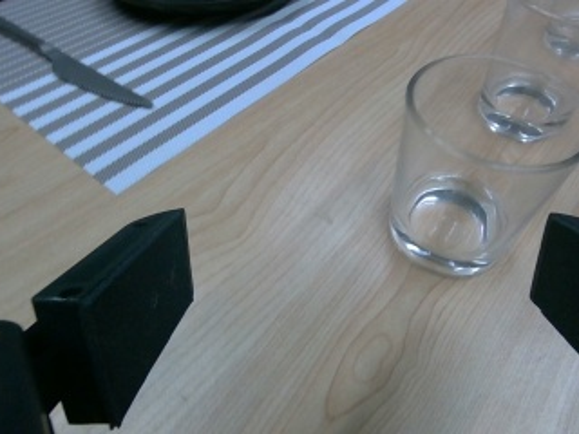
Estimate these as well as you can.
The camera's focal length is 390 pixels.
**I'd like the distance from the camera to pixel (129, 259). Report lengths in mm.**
74 millimetres

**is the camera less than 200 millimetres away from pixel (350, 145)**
No

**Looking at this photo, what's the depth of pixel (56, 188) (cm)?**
24.9 centimetres

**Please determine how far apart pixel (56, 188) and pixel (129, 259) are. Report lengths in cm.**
20.8 centimetres

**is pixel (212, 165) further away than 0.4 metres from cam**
No

